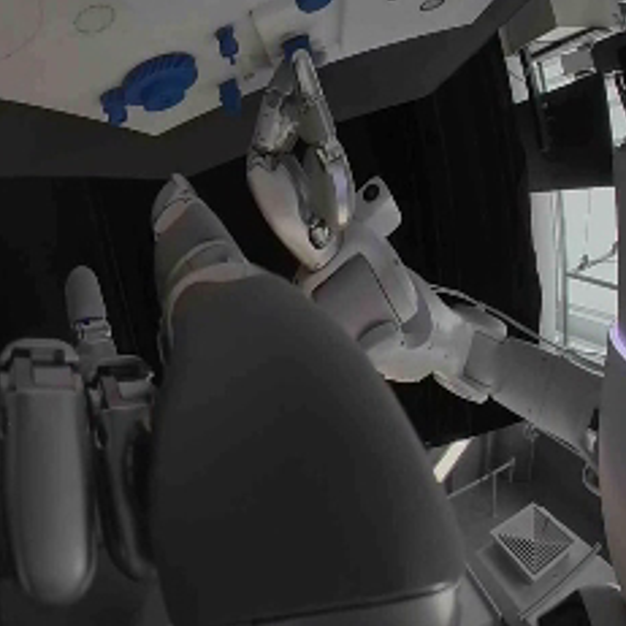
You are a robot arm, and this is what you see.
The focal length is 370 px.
### distance from camera to the spot at (418, 177)? Give it in m. A rough figure will do. Number only.
1.4

### distance from camera to the spot at (483, 220)? Give it in m. A rough figure will do. Number only.
1.5

### distance from camera to the spot at (429, 120)? Give it in m. A rough figure will do. Number only.
1.4

### distance from camera to the spot at (280, 14)? Give it in m. A rough figure will do. Number only.
0.2

### distance from camera to the spot at (467, 117)? Give it in m. A rough figure will do. Number only.
1.4

